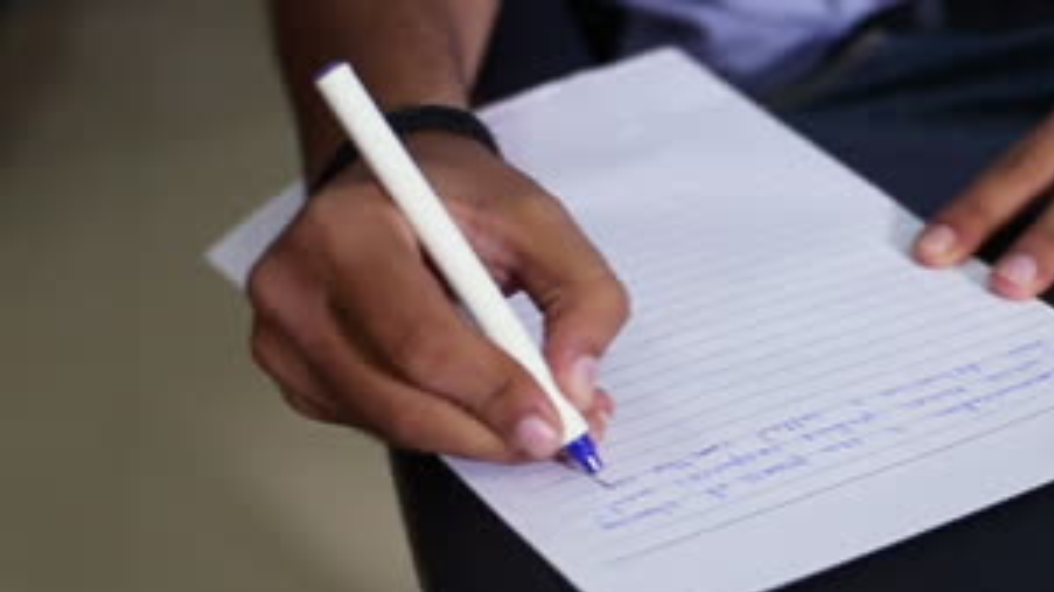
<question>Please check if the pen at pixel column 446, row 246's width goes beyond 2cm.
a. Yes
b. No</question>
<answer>b.</answer>
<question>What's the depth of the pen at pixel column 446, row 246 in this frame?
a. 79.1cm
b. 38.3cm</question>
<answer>a.</answer>
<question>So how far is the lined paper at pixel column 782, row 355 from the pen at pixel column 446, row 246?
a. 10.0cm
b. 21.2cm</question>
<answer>a.</answer>
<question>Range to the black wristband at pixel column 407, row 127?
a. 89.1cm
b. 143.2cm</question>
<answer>a.</answer>
